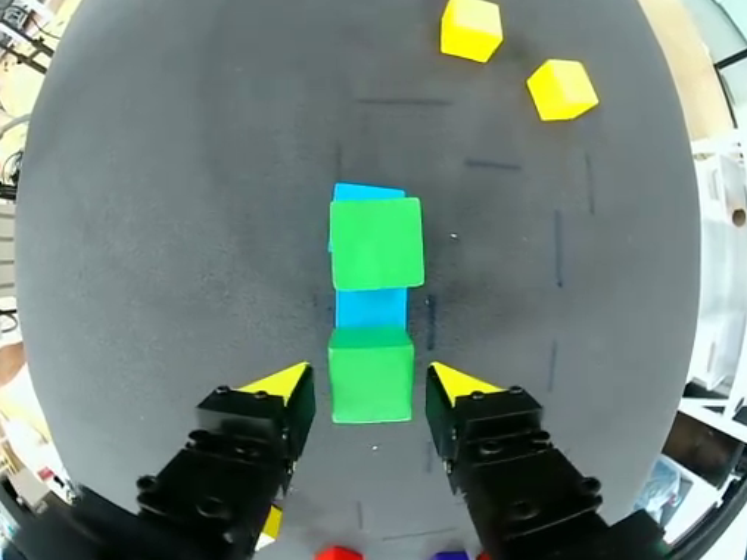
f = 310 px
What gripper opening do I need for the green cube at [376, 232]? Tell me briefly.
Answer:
Somewhere near 2.9 centimetres.
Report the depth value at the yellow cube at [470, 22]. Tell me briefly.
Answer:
Looks like 13.2 centimetres.
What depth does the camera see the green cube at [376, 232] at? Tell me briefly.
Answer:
Maybe 10.0 centimetres.
